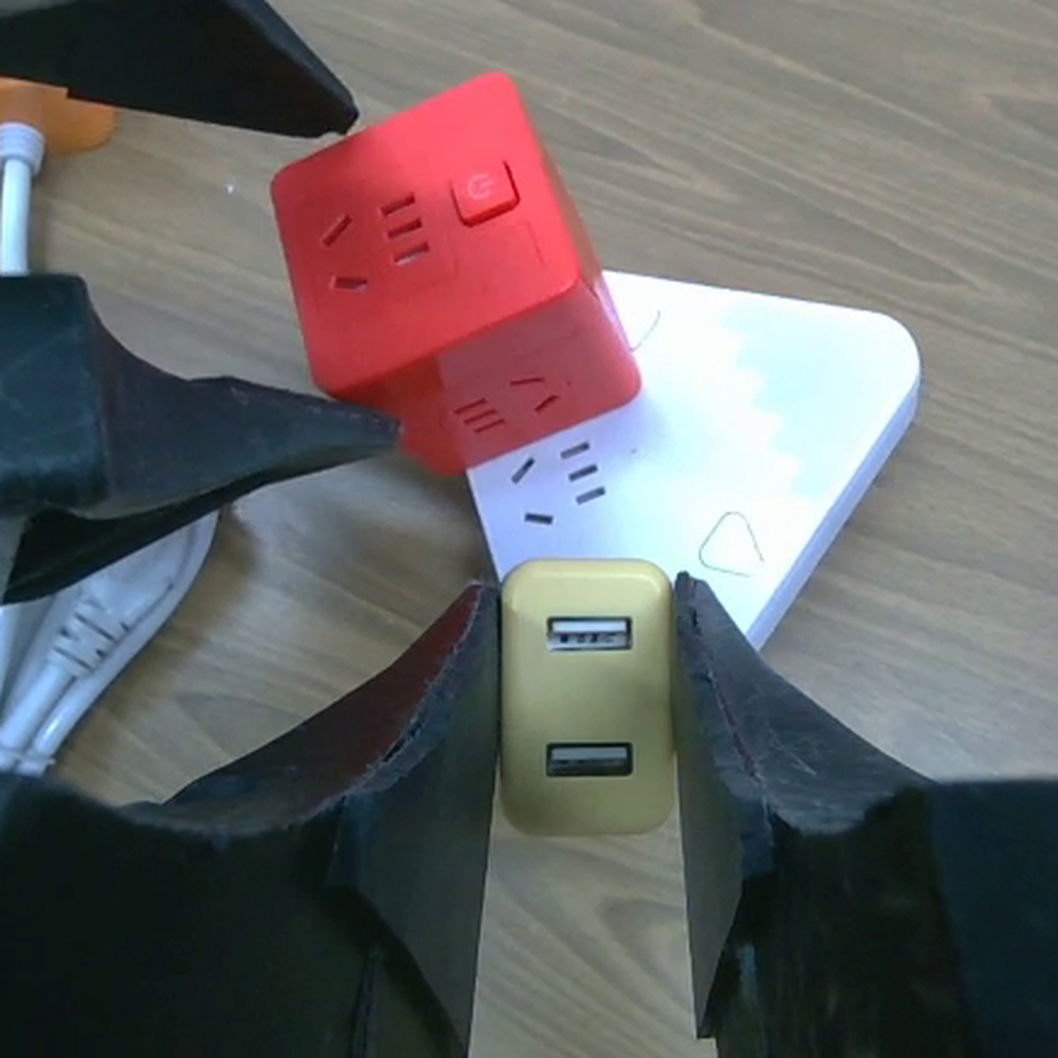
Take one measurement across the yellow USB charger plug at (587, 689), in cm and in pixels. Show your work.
True size ≈ 3.9 cm
Endpoints: (587, 561), (587, 835)
Size in the image = 835 - 561 = 274 px
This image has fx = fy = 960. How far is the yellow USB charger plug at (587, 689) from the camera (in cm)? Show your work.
Depth = focal length * true size / size in the image = 960 * 3.9 / 274 = 13.7 cm
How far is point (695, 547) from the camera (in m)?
0.226
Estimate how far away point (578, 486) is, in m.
0.236
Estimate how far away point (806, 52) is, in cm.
32.8
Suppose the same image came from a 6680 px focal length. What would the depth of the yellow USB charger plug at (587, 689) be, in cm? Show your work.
Depth = focal length * true size / size in the image = 6680 * 3.9 / 274 = 95.1 cm
